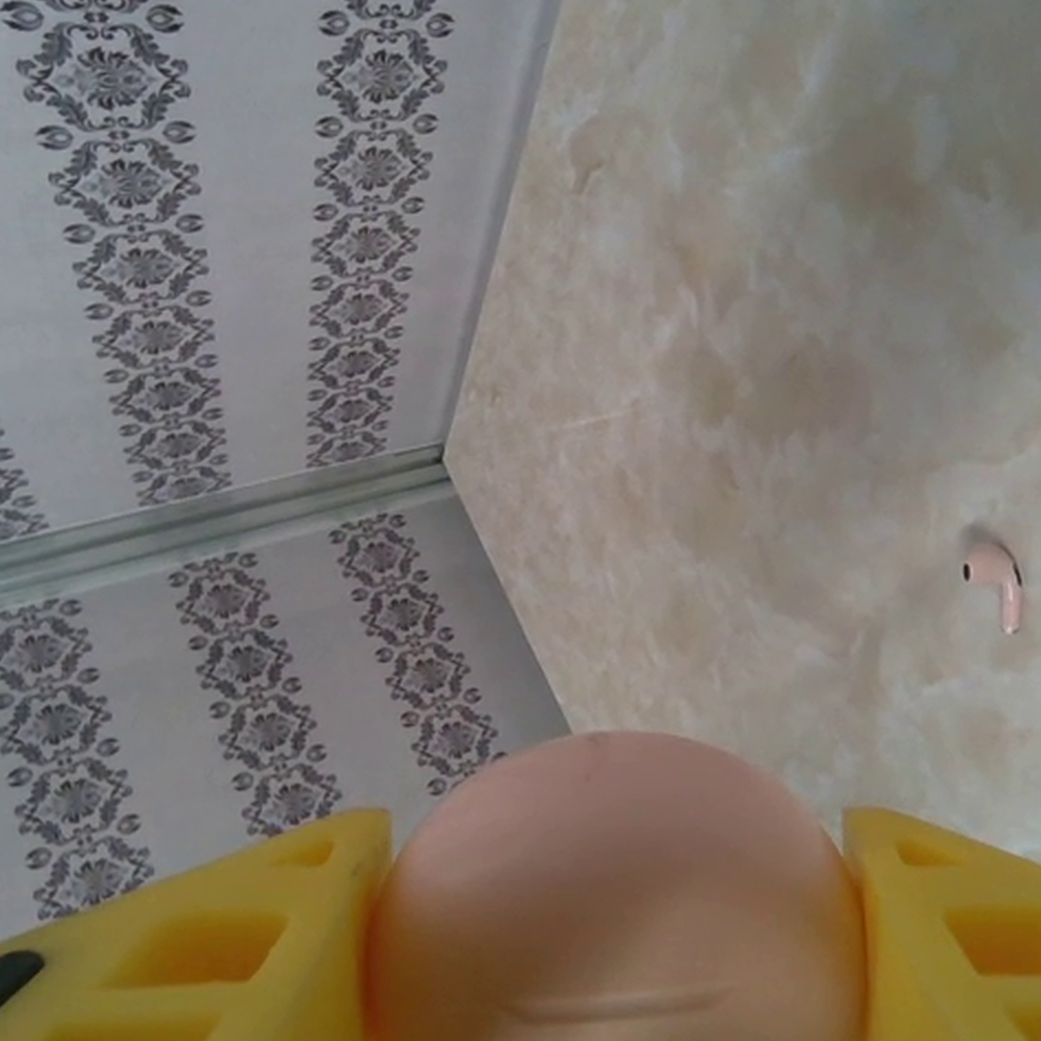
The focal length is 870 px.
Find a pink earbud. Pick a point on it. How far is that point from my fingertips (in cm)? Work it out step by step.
Where the fingertips would meet: at (618, 857), depth ≈ 9.3 cm
Pink earbud: at (989, 573), depth ≈ 28.8 cm
Forward = object depth - fingertip depth = 28.8 - 9.3 = 19.5 cm
Right of the fingertips ≈ 12.5 cm
Down from the fingertips ≈ -2.1 cm
Straight-line distance = sqrt(forward^2 + right^2 + down^2) = sqrt(19.5^2 + 12.5^2 + (-2.1)^2) = 23.3 cm
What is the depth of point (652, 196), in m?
0.406
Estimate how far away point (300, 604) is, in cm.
73.3
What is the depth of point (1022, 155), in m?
0.251
